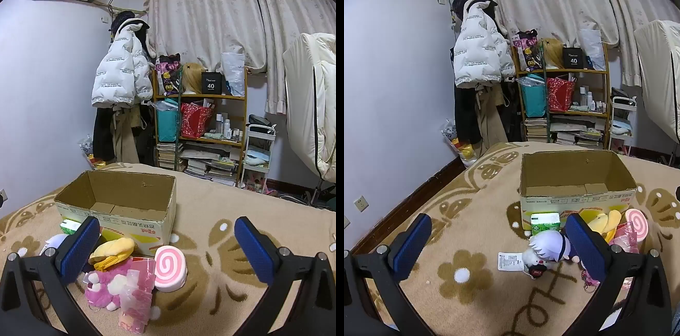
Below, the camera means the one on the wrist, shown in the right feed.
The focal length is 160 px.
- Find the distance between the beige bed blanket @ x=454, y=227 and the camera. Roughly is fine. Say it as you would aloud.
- three hundred fifty-one millimetres
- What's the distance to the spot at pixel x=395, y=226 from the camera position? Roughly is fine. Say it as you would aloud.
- nine hundred twelve millimetres
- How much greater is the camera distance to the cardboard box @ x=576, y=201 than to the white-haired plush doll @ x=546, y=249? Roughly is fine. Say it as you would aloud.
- forty-five millimetres
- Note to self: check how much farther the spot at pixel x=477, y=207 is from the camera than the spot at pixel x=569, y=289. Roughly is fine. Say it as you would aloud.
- one hundred ninety-four millimetres
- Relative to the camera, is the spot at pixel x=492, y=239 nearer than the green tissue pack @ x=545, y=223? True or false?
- false
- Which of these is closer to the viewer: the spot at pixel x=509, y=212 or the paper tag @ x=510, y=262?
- the paper tag @ x=510, y=262
